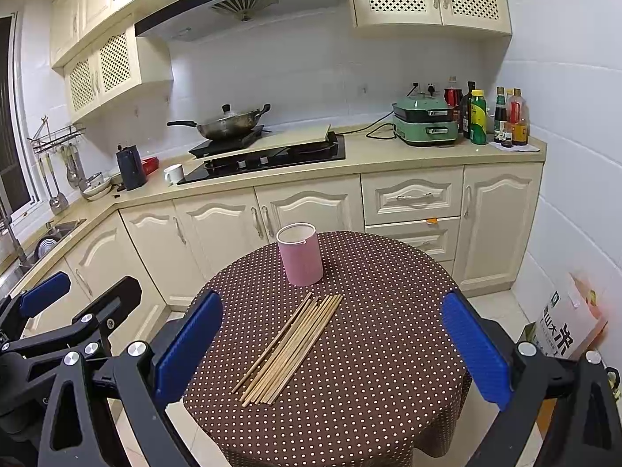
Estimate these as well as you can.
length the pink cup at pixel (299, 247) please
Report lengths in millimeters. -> about 132 millimetres
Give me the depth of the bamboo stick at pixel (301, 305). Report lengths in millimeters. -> about 495 millimetres
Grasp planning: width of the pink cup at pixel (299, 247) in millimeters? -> about 76 millimetres
